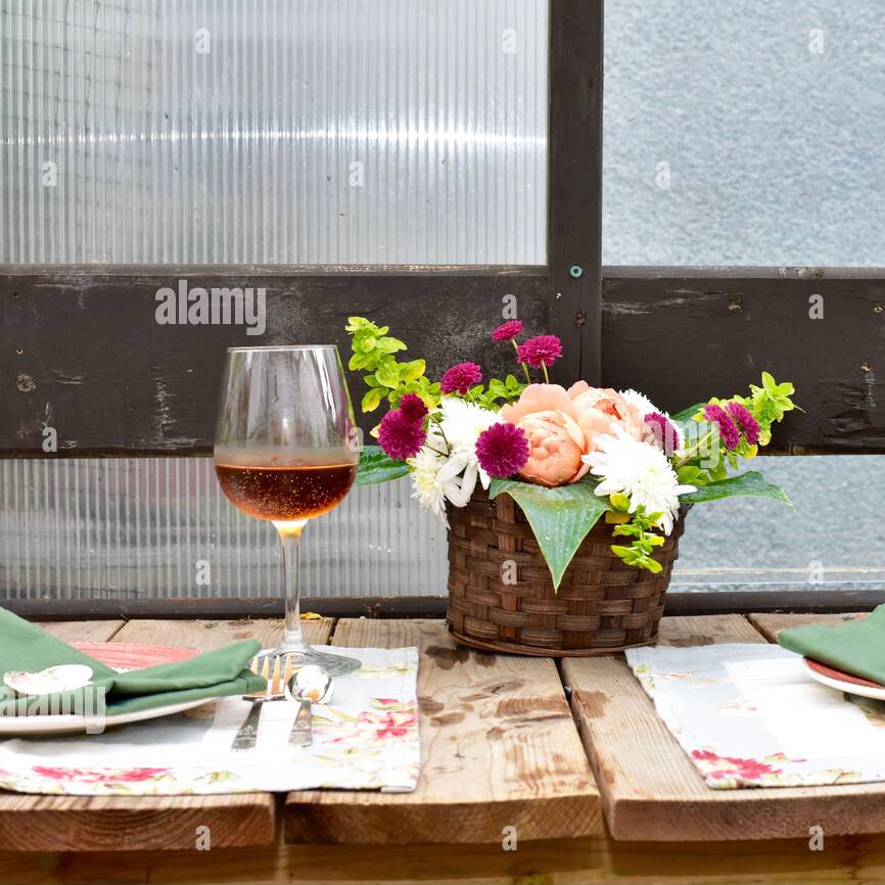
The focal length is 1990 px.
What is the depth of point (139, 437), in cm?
169.6
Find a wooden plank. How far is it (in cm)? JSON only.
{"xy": [672, 778], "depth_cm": 114.8}
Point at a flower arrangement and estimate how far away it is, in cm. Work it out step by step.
Position in the image: (558, 445)
Edges: (363, 408), (785, 496)
Apparent size = sqrt((785 - 363)^2 + (496 - 408)^2) = 431 px
Real size: about 30.9 cm
Depth = focal length * real size / apparent size = 1990 * 30.9 / 431 = 142.7 cm
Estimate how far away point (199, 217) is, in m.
1.736
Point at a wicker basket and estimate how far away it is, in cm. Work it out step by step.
Position in the image: (532, 601)
Edges: (448, 569), (663, 611)
Apparent size = sqrt((663 - 448)^2 + (611 - 569)^2) = 219 px
Real size: about 15.9 cm
Depth = focal length * real size / apparent size = 1990 * 15.9 / 219 = 144.5 cm
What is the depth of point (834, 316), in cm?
175.2
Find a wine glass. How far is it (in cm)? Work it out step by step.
Position in the image: (287, 455)
Edges: (277, 345), (309, 662)
Apparent size = sqrt((309 - 277)^2 + (662 - 345)^2) = 319 px
Real size: about 21.0 cm
Depth = focal length * real size / apparent size = 1990 * 21.0 / 319 = 131.0 cm
